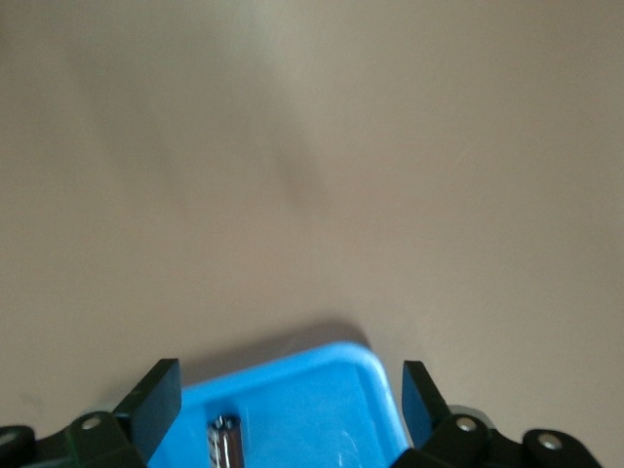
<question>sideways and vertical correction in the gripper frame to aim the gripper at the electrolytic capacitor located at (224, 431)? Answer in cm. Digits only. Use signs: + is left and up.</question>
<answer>[+7.0, -12.2]</answer>
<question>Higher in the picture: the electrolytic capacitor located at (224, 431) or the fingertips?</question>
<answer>the fingertips</answer>
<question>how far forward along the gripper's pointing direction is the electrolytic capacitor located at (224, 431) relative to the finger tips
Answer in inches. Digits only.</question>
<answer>6.1</answer>
